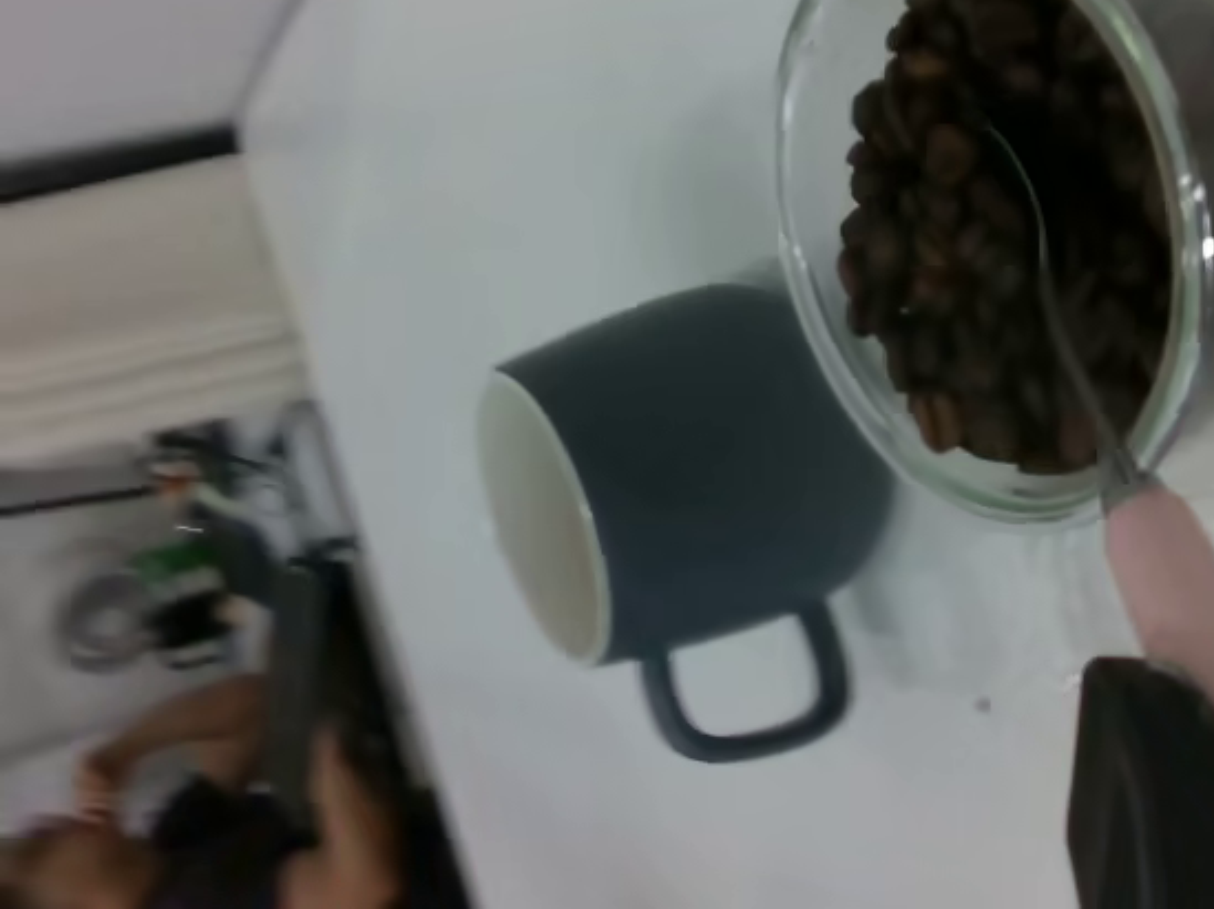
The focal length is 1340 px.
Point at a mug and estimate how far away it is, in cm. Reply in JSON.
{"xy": [686, 489], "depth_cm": 32.3}
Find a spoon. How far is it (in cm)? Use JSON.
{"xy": [1186, 609], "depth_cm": 13.1}
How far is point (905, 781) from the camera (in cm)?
40.1
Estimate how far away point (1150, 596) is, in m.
0.136
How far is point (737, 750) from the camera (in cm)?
35.1
